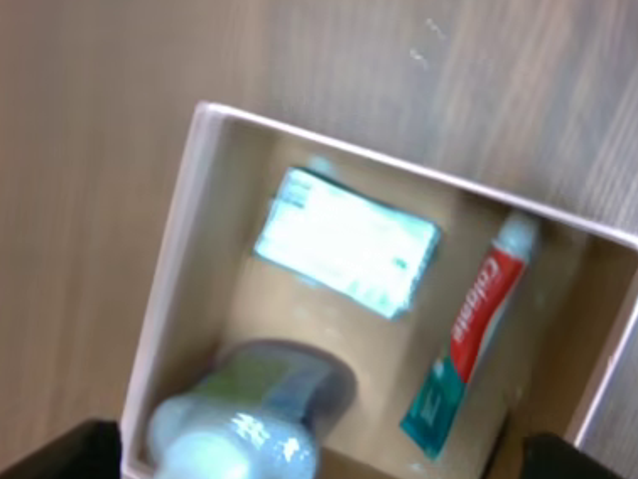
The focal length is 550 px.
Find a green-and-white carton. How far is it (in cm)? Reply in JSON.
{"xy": [348, 242], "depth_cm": 29.3}
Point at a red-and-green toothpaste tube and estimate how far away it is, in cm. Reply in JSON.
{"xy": [471, 331], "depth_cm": 31.0}
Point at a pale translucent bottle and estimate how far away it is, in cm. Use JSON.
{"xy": [235, 442], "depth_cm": 23.7}
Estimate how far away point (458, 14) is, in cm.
29.4
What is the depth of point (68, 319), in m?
0.386
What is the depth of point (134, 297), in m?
0.369
